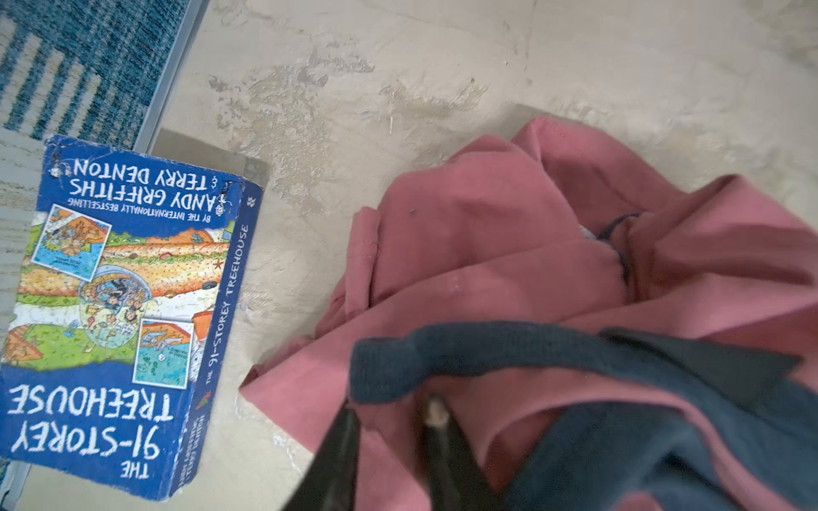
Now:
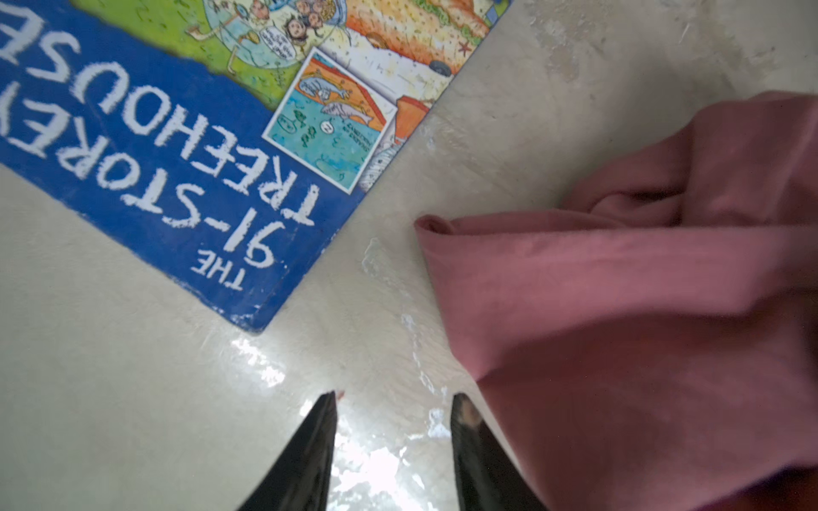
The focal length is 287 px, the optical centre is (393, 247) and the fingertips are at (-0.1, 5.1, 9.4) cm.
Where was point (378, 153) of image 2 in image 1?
[193, 355]
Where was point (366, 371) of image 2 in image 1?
[265, 490]
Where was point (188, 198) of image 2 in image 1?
[108, 436]
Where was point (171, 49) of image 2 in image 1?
[79, 364]
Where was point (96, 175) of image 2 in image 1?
[66, 447]
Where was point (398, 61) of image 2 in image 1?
[184, 297]
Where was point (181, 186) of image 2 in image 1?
[104, 431]
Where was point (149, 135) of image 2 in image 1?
[82, 412]
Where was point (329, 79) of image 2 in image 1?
[154, 330]
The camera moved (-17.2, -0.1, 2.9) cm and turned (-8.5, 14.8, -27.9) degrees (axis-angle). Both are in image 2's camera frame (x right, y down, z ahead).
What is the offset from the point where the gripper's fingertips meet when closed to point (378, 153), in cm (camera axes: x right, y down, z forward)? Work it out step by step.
In image 1: (193, 355)
Lens distortion: small
Corrected for the turn = (193, 355) rotated by (8.5, -14.8, 27.9) degrees = (36, 181)
Shift in x = 36 - 378 = -342 px
Pixels from centre = 36 - 393 = -357 px
Depth = (focal length * move right - pixels from centre * move ahead) / shift = (287 * (-17.2) - (-357) * 2.9) / (-342) = (-4936.4 - (-1035.3)) / (-342) = -3901.1 / (-342) = 11.4 cm
Right of the camera ~ -0.6 cm
Down from the camera ~ -3.5 cm
From the fingertips = (right, down, depth) - fingertips = (-0.6, -3.5, 11.4) - (-0.1, 5.1, 9.4) = (-0.5, -8.6, 2.0) cm
Would the fingertips close on that exact spot? no
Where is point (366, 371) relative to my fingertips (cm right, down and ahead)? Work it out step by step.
In image 1: (265, 490)
Lens distortion: small
Corrected for the turn = (265, 490) rotated by (8.5, -14.8, 27.9) degrees = (75, 356)
Shift in x = 75 - 366 = -291 px
Pixels from centre = 75 - 393 = -318 px
Depth = (focal length * move right - pixels from centre * move ahead) / shift = (287 * (-17.2) - (-318) * 2.9) / (-291) = (-4936.4 - (-922.2)) / (-291) = -4014.2 / (-291) = 13.8 cm
Right of the camera ~ -1.3 cm
Down from the camera ~ 5.6 cm
From the fingertips = (right, down, depth) - fingertips = (-1.3, 5.6, 13.8) - (-0.1, 5.1, 9.4) = (-1.2, 0.5, 4.4) cm
Would the fingertips close on that exact spot? no
